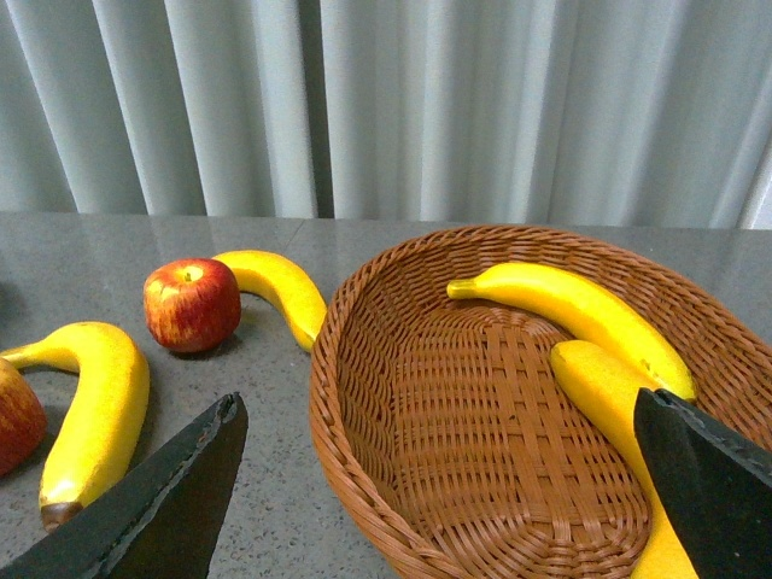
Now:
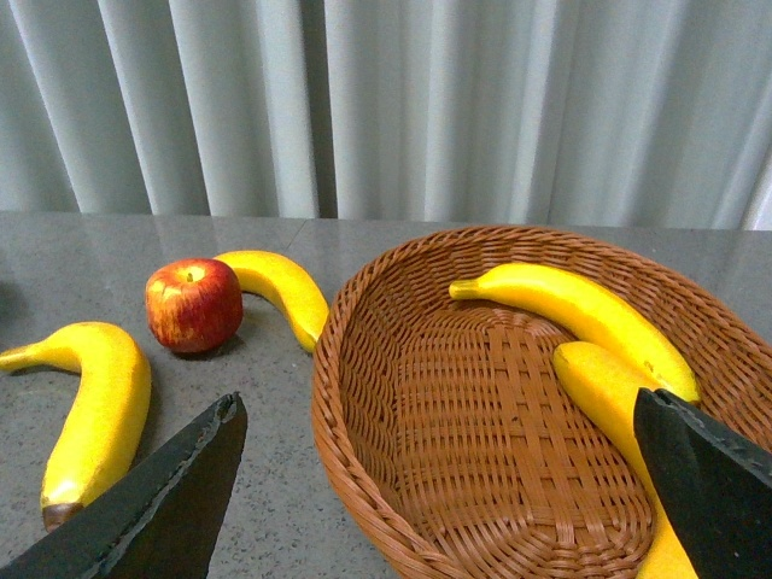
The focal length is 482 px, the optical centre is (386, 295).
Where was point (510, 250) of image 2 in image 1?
[508, 249]
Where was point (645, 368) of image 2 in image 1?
[642, 366]
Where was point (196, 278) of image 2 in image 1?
[194, 277]
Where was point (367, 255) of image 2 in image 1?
[365, 254]
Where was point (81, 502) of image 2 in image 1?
[79, 501]
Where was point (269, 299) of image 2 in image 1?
[267, 299]
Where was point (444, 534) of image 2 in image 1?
[441, 532]
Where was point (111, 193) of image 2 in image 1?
[109, 193]
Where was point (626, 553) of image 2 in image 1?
[622, 550]
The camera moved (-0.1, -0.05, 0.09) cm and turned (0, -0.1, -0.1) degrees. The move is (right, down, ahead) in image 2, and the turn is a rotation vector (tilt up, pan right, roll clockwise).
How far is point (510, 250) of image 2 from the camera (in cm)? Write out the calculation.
In image 1: (508, 249)
Lens distortion: small
With the camera's turn undone = (508, 249) rotated by (0, 0.1, 0.1) degrees = (509, 249)
Parallax in x = 509 - 510 = -1 px, too small to triangulate
Estimated depth ~ 41.9 cm
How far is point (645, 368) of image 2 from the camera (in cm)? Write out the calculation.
In image 1: (642, 366)
Lens distortion: small
With the camera's turn undone = (642, 366) rotated by (0, 0.1, 0.1) degrees = (643, 367)
Parallax in x = 643 - 645 = -2 px, too small to triangulate
Estimated depth ~ 29.4 cm
